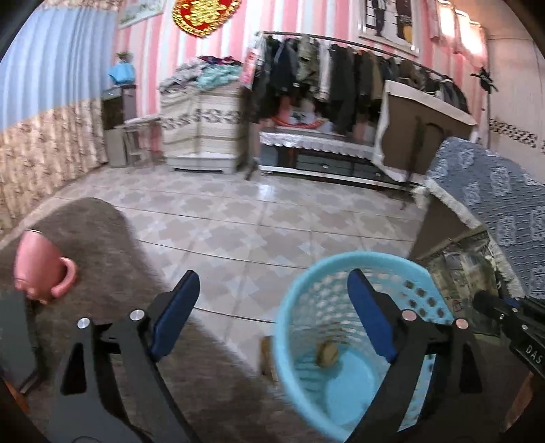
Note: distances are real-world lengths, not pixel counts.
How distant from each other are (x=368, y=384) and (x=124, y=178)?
2.37 m

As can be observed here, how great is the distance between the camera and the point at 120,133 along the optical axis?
184.8 cm

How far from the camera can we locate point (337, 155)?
1759 mm

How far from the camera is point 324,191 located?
1705mm

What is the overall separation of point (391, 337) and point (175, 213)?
137.0 centimetres

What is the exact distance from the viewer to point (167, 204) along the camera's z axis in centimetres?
134.7

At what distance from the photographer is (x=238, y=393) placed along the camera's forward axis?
115 mm

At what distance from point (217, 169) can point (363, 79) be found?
1.50 metres

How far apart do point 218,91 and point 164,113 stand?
58.1 centimetres

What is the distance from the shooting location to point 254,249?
1024mm

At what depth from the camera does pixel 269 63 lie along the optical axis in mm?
1303

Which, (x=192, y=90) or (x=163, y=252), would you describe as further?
(x=192, y=90)

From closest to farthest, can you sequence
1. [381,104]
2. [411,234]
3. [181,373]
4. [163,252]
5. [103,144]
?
[181,373]
[163,252]
[411,234]
[381,104]
[103,144]

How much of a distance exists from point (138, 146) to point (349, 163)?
2.38m

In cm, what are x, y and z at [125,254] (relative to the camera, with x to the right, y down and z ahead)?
(-19.6, 5.0, 23.0)

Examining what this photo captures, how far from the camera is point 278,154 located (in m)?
1.82

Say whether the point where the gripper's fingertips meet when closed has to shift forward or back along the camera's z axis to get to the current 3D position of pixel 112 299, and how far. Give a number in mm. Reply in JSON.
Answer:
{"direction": "forward", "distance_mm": 27}

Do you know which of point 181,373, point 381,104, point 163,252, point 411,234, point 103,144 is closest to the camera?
point 181,373

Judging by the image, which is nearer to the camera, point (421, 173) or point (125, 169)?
point (421, 173)

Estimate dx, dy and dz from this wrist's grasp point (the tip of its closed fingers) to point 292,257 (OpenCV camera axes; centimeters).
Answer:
(9.4, 15.9, 85.6)

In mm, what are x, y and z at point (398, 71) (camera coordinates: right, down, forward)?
(1075, -1241, 1221)

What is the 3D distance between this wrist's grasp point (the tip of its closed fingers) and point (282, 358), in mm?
78

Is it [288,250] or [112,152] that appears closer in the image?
[288,250]

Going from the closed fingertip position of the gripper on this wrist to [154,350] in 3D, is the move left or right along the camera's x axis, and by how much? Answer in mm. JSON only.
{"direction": "left", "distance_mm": 42}

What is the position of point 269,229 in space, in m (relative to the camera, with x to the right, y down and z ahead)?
(-0.013, 0.070, 1.183)

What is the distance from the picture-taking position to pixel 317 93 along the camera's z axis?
57.42 inches

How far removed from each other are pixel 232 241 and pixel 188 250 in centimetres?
23.5
